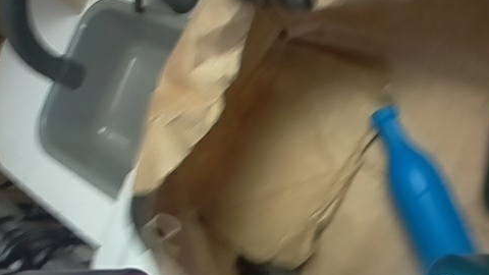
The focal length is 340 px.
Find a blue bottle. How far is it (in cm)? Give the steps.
Location: (435, 225)
Endpoints: (391, 196), (440, 175)
Span in pixels = sqrt((440 - 391)**2 + (196 - 175)**2) = 53 px
Real span ~ 2.9 cm
Depth = focal length * real span / span in pixels = 340 * 2.9 / 53 = 18.6 cm
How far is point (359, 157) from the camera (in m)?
0.22
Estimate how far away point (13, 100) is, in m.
0.38
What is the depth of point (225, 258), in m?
0.24
